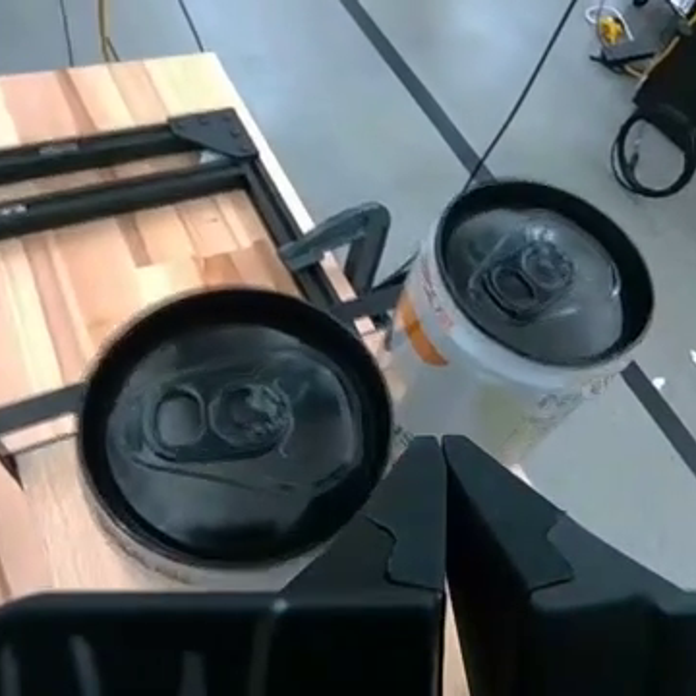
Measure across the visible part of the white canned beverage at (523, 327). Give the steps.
Real span ≈ 5.3 cm
Edges: (405, 288), (627, 362)
Span in the image = √((627 − 405)² + (362 − 288)²) = 234 px
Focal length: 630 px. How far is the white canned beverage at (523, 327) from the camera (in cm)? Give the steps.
Distance from the camera = focal length × real span ÷ span in the image = 630 × 5.3 ÷ 234 = 14.3 cm
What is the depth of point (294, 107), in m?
1.858
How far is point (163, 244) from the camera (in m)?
0.490
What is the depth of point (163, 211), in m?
0.507
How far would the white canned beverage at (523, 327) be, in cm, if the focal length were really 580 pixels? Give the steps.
Distance from the camera = focal length × real span ÷ span in the image = 580 × 5.3 ÷ 234 = 13.1 cm
